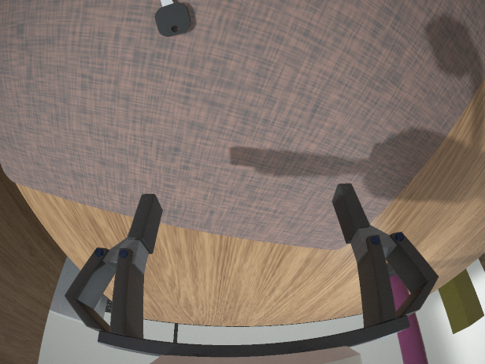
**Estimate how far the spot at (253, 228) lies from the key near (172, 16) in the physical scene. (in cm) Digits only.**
20.0

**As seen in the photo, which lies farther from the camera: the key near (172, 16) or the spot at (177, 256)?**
spot at (177, 256)

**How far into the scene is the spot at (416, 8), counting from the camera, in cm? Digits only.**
8.9

